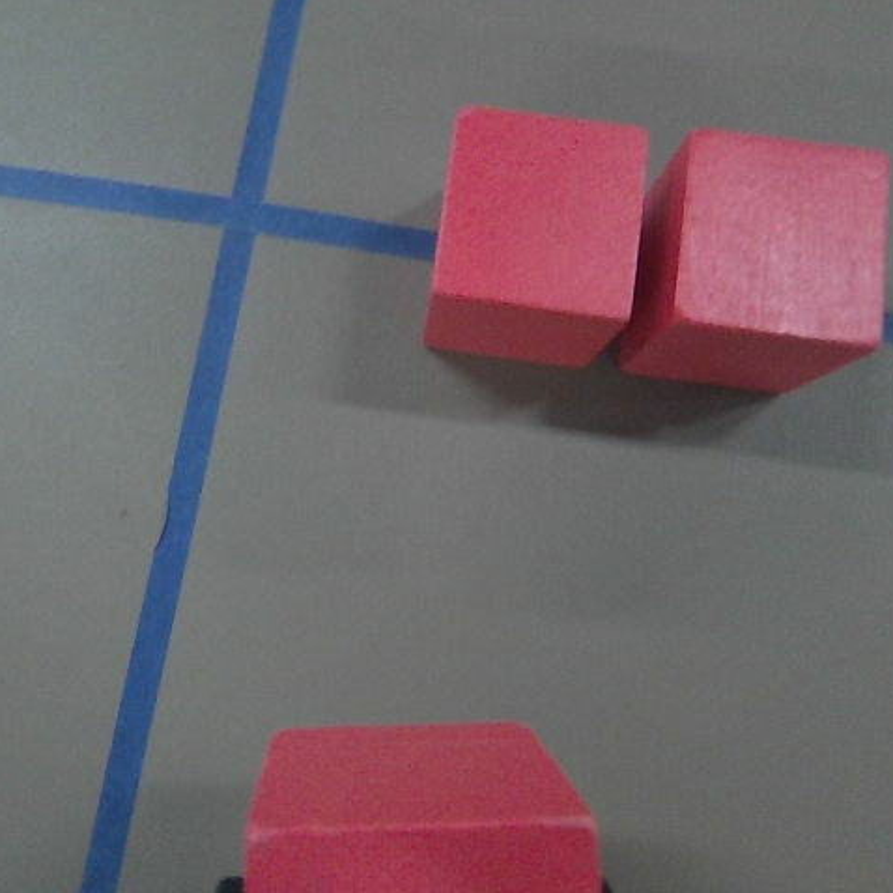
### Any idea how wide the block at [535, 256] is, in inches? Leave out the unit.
1.9

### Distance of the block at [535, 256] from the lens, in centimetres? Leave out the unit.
21.3

